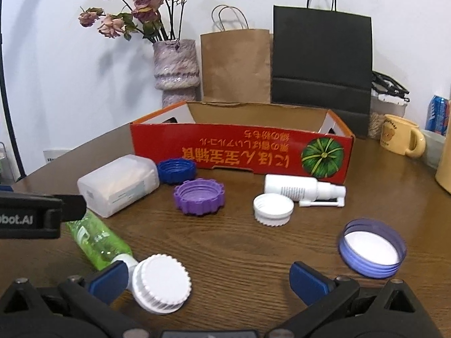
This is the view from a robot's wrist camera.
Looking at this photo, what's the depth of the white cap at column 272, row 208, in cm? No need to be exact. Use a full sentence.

The distance from the camera to the white cap at column 272, row 208 comes out to 24 cm.

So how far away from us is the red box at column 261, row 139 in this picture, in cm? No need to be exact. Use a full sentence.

The red box at column 261, row 139 appears at a camera distance of 32 cm.

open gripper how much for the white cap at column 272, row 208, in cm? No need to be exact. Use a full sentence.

To fit around the white cap at column 272, row 208, the fingers should spread 4 cm.

